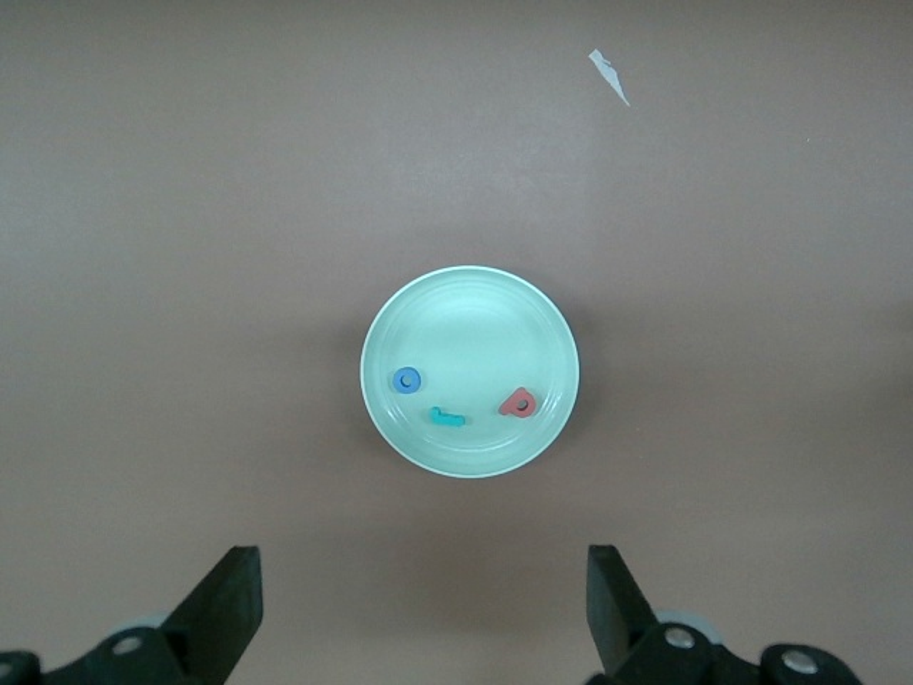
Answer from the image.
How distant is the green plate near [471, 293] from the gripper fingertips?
Distance is 35.8 centimeters.
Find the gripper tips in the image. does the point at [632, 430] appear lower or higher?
In the image, the point at [632, 430] appears higher than the gripper tips.
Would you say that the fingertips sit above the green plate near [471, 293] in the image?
No.
